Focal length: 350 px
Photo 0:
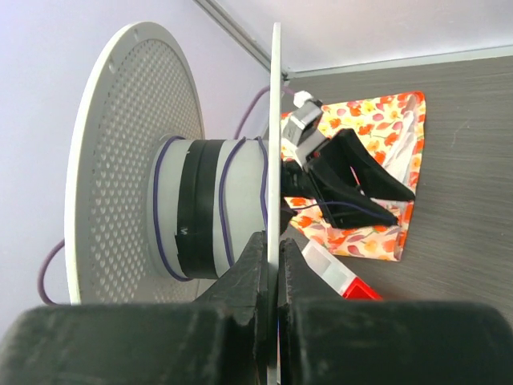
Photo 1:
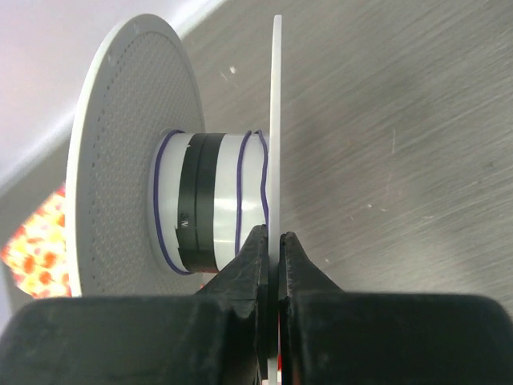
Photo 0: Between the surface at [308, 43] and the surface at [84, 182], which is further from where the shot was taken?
The surface at [308, 43].
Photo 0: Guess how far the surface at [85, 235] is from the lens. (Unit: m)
Roughly 0.117 meters.
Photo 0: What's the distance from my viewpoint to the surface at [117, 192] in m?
Roughly 0.136 meters.
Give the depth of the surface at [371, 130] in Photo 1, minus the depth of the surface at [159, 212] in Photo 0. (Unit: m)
0.247 meters.
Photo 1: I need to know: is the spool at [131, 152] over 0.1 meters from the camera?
Yes.
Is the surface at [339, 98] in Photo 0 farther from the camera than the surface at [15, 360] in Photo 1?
Yes.
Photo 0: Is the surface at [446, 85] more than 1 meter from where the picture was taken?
No.
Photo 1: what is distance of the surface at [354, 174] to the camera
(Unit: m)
Roughly 0.420 meters.
